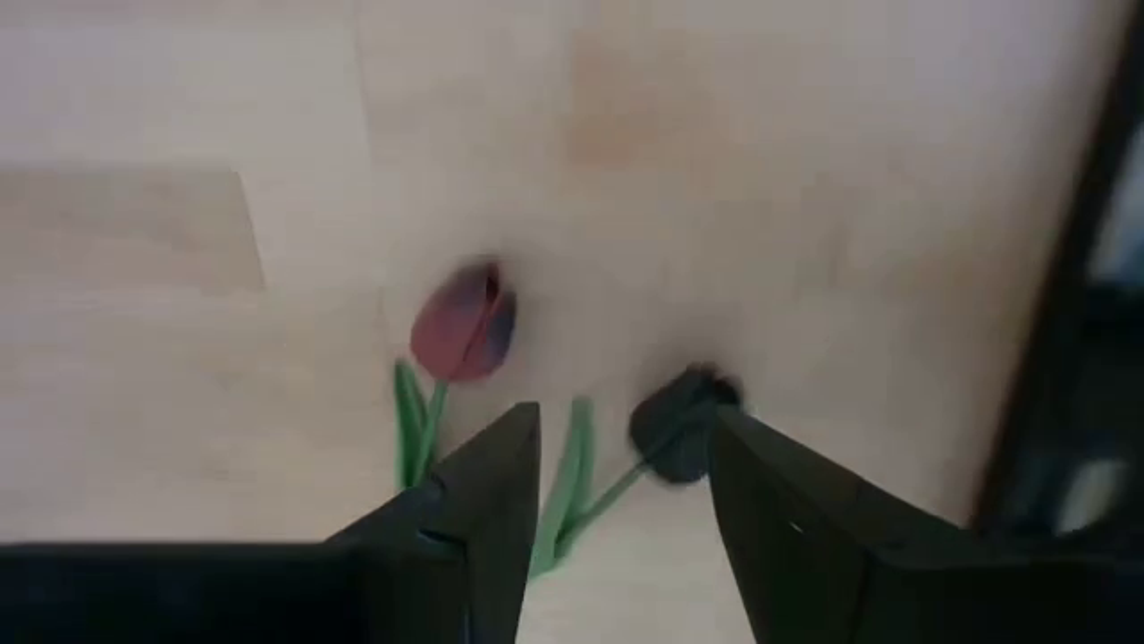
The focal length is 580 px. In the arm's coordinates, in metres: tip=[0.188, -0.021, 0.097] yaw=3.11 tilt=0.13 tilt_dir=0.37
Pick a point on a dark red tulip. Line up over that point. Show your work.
Dark red tulip: at (463, 324)
Spot straight below the gripper: (642, 254)
Error right in the picture ~ -0.058 m
Error up in the picture ~ -0.016 m
Picture right, in the arm's axes = (cos(yaw), sin(yaw)) = (cos(3.11), sin(3.11)) = (-1.000, 0.032)
Picture up, in the arm's axes = (-sin(yaw), cos(yaw)) = (-0.032, -1.000)
Move = error right * picture right + error up * picture up = -0.058 * (-1.000, 0.032) + (-0.016) * (-0.032, -1.000) = (0.059, 0.014) m
Goal = tip + move = (0.188, -0.021) + (0.059, 0.014) = (0.247, -0.007) m
Length of the move = sqrt(0.059**2 + 0.014**2) = 0.061 m
Lined up already (within 0.02 m)? 0.061 >= 0.02, so no
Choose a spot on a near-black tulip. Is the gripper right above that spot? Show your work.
Near-black tulip: at (674, 426)
Spot straight below the gripper: (642, 254)
Error right in the picture ~ 0.015 m
Error up in the picture ~ -0.057 m
Picture right, in the arm's axes = (cos(yaw), sin(yaw)) = (cos(3.11), sin(3.11)) = (-1.000, 0.032)
Picture up, in the arm's axes = (-sin(yaw), cos(yaw)) = (-0.032, -1.000)
Move = error right * picture right + error up * picture up = 0.015 * (-1.000, 0.032) + (-0.057) * (-0.032, -1.000) = (-0.013, 0.057) m
Goal = tip + move = (0.188, -0.021) + (-0.013, 0.057) = (0.175, 0.036) m
Length of the move = sqrt((-0.013)**2 + 0.057**2) = 0.058 m
Lined up (within 0.02 m)? 0.058 >= 0.02, so no
